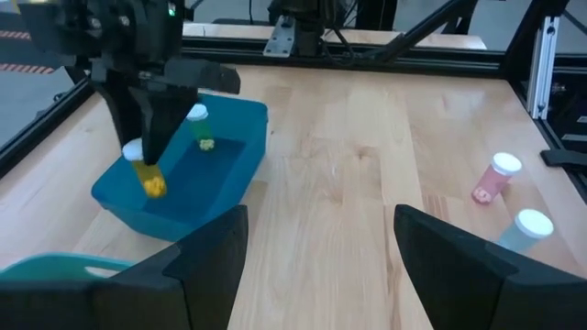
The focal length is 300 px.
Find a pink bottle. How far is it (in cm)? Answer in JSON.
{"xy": [504, 168], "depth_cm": 30.0}
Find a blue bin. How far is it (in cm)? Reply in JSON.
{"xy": [208, 177], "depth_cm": 37.8}
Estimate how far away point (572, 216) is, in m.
0.328
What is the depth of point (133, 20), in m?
0.225
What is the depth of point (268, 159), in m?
0.399
